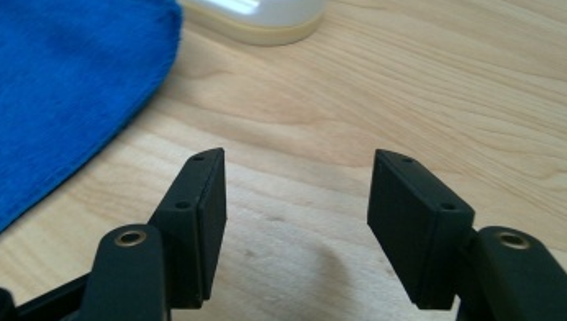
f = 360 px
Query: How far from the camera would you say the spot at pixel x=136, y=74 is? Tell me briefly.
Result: 15.3 cm or so.
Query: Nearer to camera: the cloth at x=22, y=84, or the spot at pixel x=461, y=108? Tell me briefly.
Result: The cloth at x=22, y=84.
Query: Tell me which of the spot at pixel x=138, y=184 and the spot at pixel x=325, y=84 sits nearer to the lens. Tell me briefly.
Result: Closer: the spot at pixel x=138, y=184
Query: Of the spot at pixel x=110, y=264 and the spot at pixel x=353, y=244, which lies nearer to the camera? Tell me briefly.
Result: The spot at pixel x=110, y=264 is closer to the camera.
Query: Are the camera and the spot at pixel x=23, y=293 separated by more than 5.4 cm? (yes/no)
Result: yes
